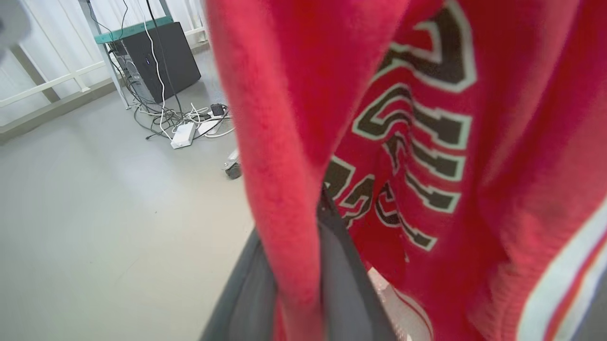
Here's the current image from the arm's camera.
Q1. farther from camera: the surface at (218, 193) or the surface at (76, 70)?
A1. the surface at (76, 70)

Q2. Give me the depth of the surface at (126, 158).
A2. 45.9 inches

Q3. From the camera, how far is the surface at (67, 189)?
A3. 41.3 inches

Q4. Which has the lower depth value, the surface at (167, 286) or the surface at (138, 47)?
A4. the surface at (167, 286)

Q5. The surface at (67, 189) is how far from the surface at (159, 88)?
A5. 37.1 inches

